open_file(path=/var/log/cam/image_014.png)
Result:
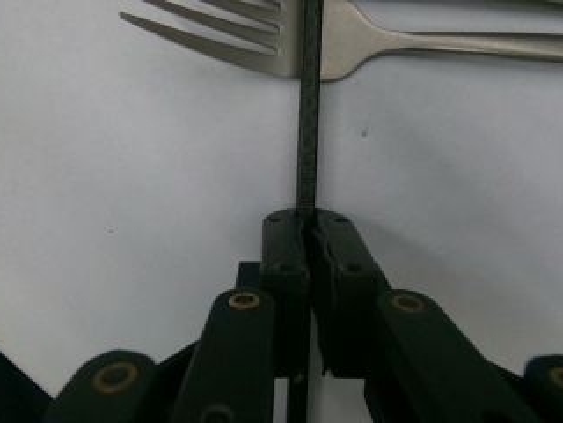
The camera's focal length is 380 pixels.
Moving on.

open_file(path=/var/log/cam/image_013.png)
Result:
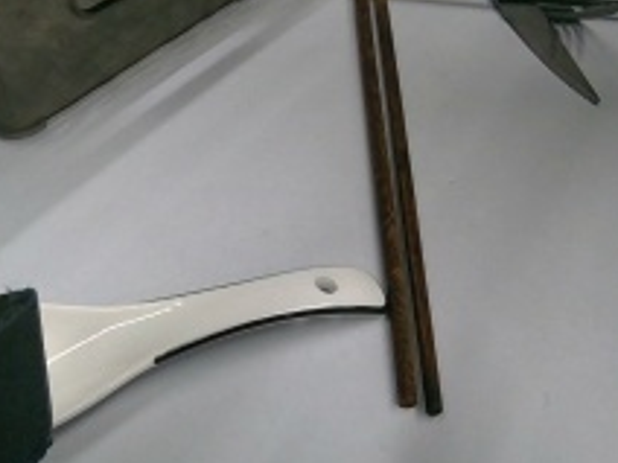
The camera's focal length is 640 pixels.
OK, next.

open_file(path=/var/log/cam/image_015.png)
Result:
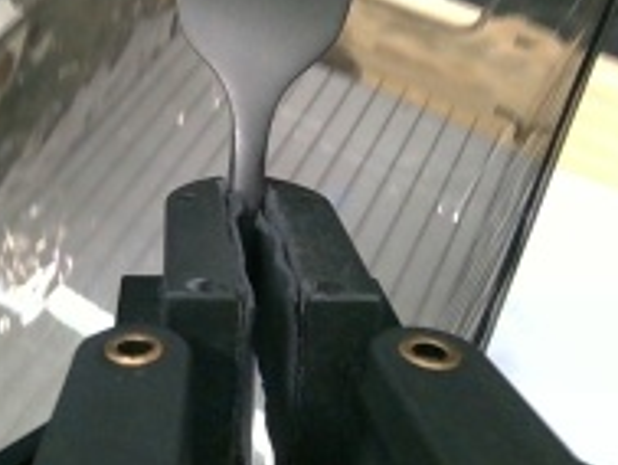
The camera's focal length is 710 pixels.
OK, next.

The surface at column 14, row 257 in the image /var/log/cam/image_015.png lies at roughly 24 cm from the camera.
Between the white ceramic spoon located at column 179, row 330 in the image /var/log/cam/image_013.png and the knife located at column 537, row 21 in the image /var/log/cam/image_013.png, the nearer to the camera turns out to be the white ceramic spoon.
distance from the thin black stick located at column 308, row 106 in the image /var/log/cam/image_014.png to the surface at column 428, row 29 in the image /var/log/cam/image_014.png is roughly 4 cm
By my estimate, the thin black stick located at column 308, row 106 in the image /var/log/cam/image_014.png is 10 cm from the camera.
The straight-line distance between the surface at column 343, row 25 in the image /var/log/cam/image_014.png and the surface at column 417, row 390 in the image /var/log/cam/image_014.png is 9 cm.
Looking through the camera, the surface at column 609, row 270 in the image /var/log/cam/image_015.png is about 27 cm away.
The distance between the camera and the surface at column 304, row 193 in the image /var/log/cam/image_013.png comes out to 22 cm.
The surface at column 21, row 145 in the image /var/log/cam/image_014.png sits 11 cm from the camera.
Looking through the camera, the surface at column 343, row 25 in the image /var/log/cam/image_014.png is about 10 cm away.
